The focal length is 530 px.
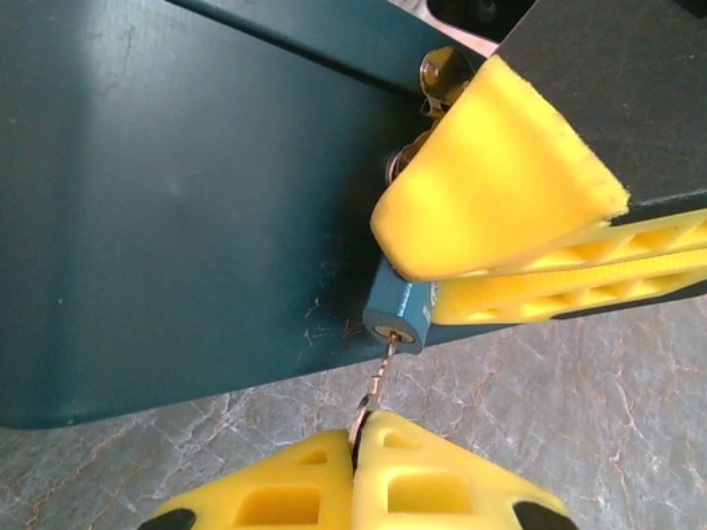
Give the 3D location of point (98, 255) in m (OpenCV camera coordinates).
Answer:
(-0.034, -0.001, 0.070)

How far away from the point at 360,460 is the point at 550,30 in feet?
0.23

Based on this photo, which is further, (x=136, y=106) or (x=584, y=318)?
(x=584, y=318)

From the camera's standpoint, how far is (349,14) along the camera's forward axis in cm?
8.2

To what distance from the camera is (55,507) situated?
147mm

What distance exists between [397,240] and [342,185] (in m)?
0.02

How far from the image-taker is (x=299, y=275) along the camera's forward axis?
3.81 inches

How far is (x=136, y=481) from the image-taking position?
162 millimetres

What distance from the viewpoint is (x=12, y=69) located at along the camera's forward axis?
59 mm

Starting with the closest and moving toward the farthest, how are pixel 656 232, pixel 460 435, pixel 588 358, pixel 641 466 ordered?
pixel 656 232 → pixel 460 435 → pixel 641 466 → pixel 588 358

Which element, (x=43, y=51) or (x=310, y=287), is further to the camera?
(x=310, y=287)

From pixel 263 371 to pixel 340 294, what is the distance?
0.83 inches

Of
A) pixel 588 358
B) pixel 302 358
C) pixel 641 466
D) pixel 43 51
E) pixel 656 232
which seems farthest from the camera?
pixel 588 358

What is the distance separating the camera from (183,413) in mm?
183

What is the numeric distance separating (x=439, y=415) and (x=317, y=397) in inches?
2.57

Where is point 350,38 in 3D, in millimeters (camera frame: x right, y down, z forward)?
(0, -37, 84)

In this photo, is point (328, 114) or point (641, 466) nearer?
point (328, 114)

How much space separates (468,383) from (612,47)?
0.728 feet

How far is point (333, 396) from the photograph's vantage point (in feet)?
0.73

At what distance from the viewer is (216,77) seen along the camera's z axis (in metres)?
0.07

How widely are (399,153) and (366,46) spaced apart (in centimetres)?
2.3

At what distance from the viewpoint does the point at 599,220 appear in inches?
2.80

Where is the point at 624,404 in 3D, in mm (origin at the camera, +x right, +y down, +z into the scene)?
(176, 90, 344)
